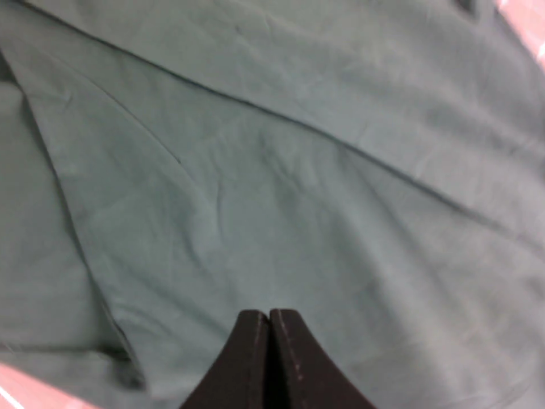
Input: farther from camera: pixel 358,337 than pixel 466,164?
Options: Yes | No
Output: No
Input: how far away is pixel 113,300 from the camera in this shot
Options: 292 millimetres | 487 millimetres | 812 millimetres | 1353 millimetres
Output: 292 millimetres
Input: From where the camera is, is pixel 389,180 the more distant one compared to pixel 183,263?
Options: No | Yes
Output: Yes
Input: Estimate how far pixel 466,164 lies from pixel 183,263 in the physical scene.
Options: 1279 millimetres | 387 millimetres | 213 millimetres | 703 millimetres
Output: 213 millimetres
Input: depth of pixel 232,122
Options: 3701 millimetres | 772 millimetres | 353 millimetres | 1690 millimetres
Output: 353 millimetres
Input: What depth would a depth sensor at the camera report for pixel 216,31?
Options: 877 millimetres | 382 millimetres | 579 millimetres
Output: 382 millimetres
